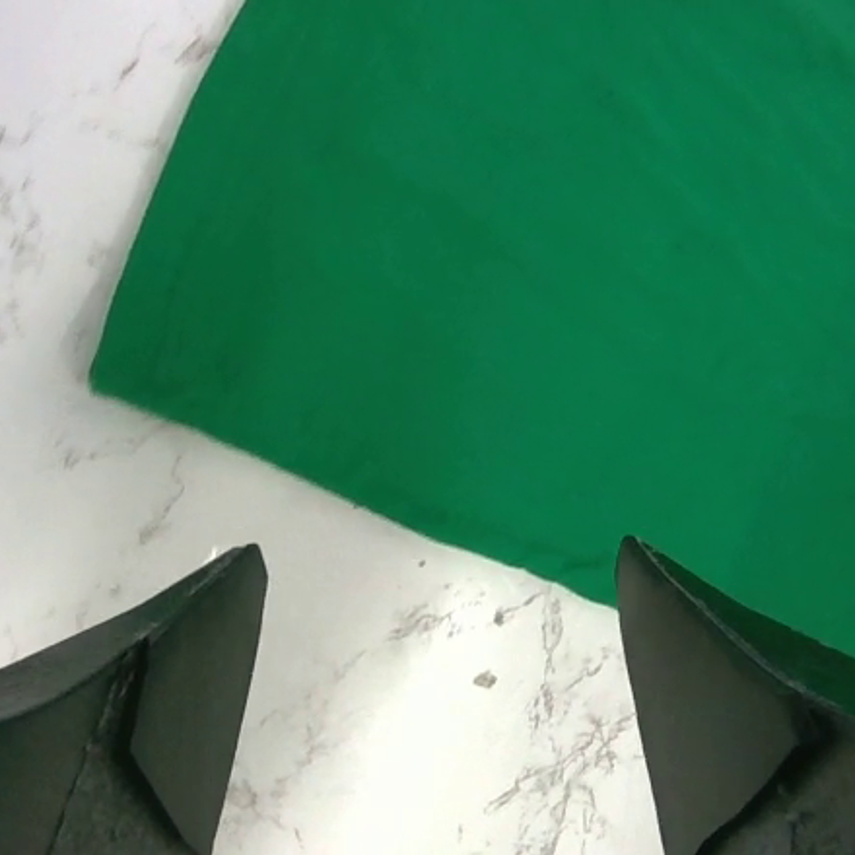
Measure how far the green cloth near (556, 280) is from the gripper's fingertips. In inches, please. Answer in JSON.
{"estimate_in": 7}
